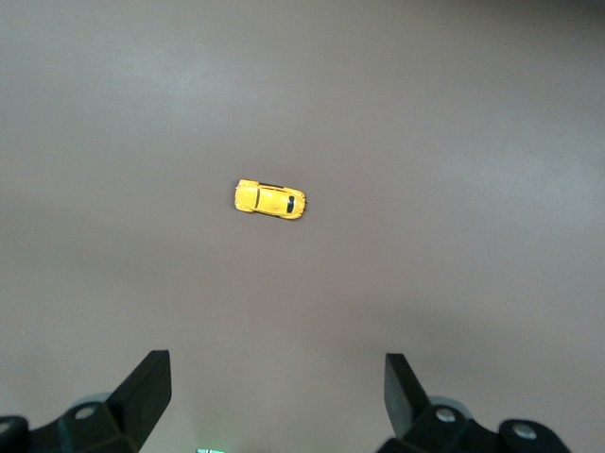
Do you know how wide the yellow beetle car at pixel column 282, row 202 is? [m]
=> 0.042
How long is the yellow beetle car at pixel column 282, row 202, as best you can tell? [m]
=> 0.105
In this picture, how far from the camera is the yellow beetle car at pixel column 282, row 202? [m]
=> 0.546
